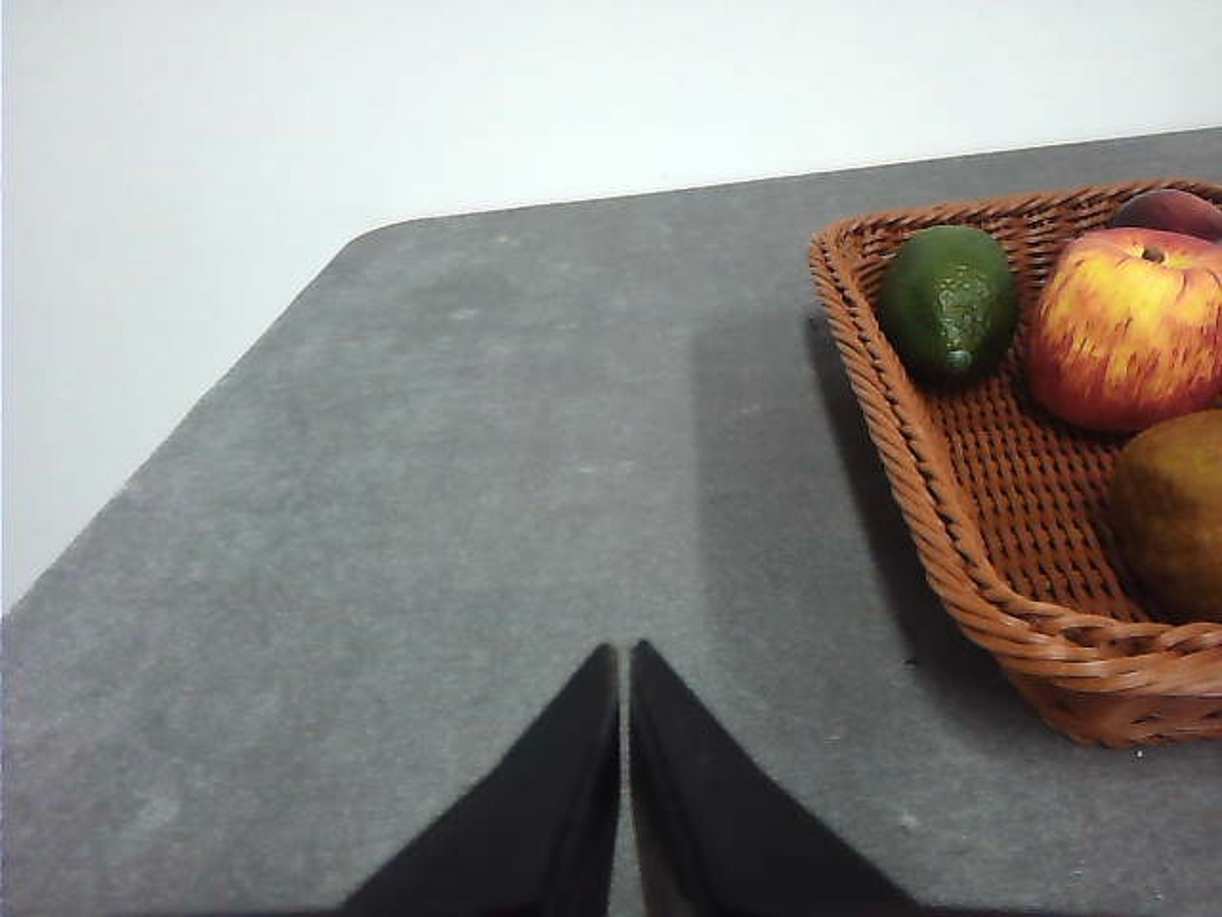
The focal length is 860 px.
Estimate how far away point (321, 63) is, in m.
0.668
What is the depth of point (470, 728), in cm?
26.8
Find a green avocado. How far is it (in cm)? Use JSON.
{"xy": [949, 298], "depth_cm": 34.9}
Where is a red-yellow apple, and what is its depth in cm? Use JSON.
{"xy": [1127, 325], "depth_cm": 29.5}
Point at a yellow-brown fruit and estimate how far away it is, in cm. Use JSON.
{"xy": [1169, 512], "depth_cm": 24.5}
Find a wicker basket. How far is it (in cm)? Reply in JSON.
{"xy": [955, 497], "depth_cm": 24.0}
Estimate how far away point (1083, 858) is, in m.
0.210
